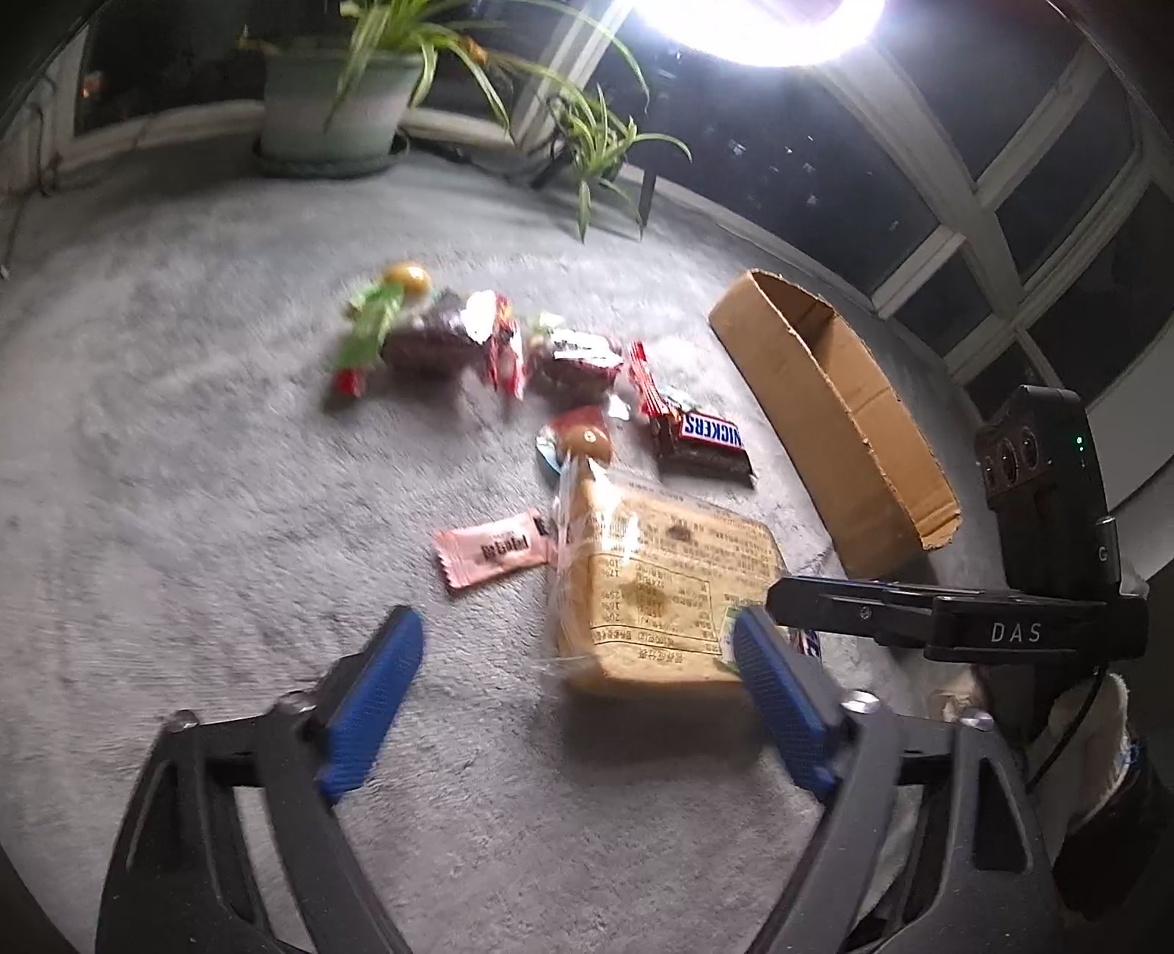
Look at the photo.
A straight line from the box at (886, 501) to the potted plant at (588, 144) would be 36.4cm long.
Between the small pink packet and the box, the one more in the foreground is the small pink packet.
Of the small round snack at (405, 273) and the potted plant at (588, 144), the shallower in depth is the small round snack.
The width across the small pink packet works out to 2.2cm.
